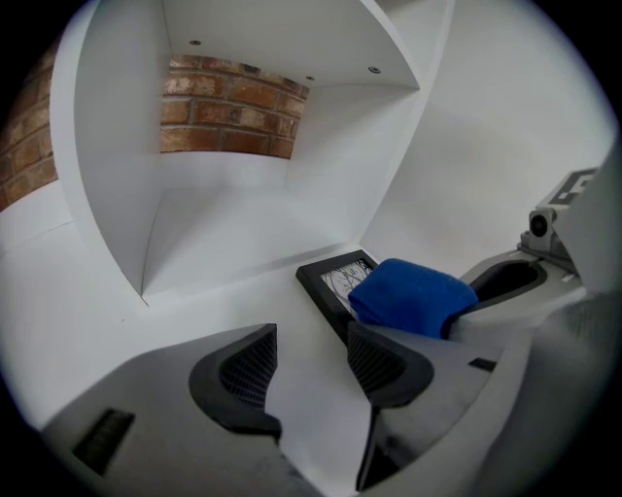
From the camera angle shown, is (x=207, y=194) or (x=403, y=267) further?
(x=207, y=194)

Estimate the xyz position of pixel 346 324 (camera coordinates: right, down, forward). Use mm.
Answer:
(30, 65, 115)

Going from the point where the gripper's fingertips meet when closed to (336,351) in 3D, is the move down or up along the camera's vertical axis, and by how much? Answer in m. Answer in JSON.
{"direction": "down", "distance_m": 0.033}

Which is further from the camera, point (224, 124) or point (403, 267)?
point (224, 124)

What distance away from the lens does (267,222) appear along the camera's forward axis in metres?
0.201

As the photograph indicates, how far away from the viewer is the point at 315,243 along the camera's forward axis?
19.8 centimetres

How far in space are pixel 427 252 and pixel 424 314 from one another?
0.300 meters

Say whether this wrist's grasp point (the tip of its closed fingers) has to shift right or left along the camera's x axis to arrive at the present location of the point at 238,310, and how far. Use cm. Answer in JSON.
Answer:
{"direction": "left", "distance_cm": 6.5}

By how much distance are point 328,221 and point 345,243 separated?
5.7 centimetres

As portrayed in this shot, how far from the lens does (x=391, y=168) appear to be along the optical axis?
0.555 feet

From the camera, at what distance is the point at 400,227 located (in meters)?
0.335

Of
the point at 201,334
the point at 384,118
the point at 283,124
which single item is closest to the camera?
the point at 201,334

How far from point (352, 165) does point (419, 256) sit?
27.0cm

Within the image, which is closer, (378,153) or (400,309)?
(400,309)

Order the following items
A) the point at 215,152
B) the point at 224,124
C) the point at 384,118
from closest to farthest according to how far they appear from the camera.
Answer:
the point at 384,118
the point at 215,152
the point at 224,124

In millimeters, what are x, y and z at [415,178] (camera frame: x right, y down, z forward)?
(246, -167, 286)

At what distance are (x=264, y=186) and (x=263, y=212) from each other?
121mm

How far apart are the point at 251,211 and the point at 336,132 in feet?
0.624

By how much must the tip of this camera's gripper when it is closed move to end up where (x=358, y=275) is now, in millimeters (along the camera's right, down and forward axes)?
(48, -20, 62)

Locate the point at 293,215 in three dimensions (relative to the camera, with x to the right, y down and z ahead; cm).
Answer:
(-3.1, -5.3, 23.8)

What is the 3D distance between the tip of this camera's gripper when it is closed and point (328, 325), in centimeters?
2.2

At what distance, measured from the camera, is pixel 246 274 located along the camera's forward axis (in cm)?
12.9

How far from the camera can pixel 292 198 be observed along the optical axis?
0.296 meters

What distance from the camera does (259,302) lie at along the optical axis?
4.54 inches

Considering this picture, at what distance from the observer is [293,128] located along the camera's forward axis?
0.333 meters

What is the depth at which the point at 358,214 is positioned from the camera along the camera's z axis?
215 mm

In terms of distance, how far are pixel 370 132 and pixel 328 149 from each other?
3.10 inches
